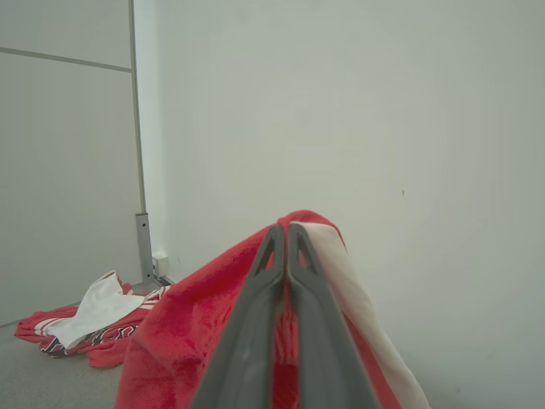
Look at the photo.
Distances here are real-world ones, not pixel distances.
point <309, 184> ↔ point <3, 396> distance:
24.2 in.
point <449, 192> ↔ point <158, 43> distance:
44.2 in.
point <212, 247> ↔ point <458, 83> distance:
32.1 in.
